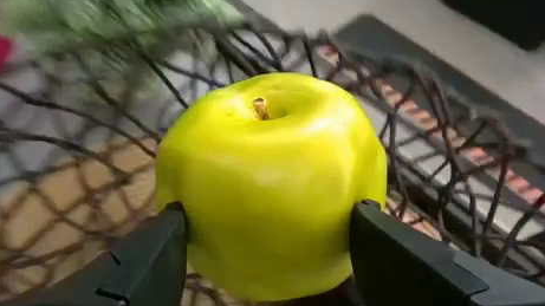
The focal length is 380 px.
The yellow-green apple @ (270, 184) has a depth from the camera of 9.0 centimeters.
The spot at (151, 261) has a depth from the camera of 7.0 centimeters.
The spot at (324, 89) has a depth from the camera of 11.1 centimeters.
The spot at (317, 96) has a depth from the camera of 10.8 centimeters.
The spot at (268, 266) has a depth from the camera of 9.6 centimeters.
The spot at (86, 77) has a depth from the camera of 18.4 centimeters.
